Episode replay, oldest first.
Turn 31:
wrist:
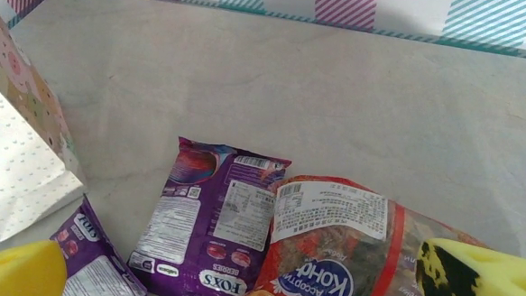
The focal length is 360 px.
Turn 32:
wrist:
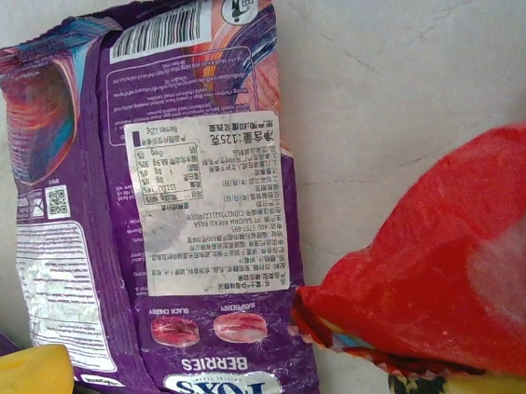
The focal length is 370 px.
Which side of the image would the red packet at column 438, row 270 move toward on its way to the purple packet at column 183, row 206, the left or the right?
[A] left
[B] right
[A]
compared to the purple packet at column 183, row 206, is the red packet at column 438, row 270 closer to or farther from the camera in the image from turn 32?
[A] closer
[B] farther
[A]
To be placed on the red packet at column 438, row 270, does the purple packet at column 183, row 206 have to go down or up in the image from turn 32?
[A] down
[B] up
[A]
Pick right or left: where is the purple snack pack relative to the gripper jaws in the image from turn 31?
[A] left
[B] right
[A]
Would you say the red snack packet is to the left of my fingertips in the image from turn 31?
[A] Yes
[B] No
[B]
